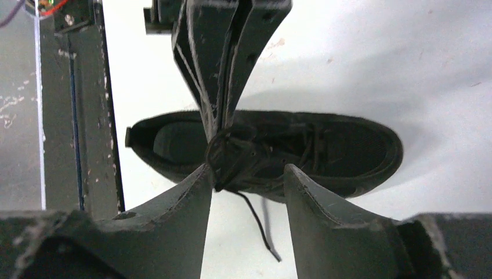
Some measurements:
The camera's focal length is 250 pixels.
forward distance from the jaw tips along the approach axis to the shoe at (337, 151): 2.4 in.
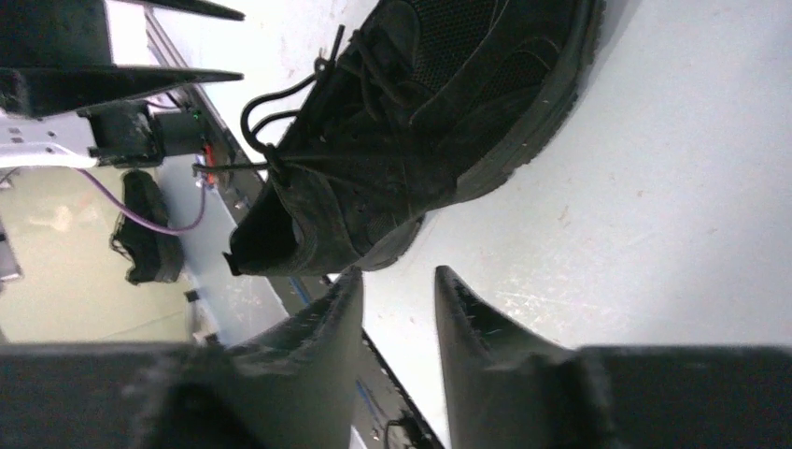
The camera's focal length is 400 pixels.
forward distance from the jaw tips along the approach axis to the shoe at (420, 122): 2.5 in.
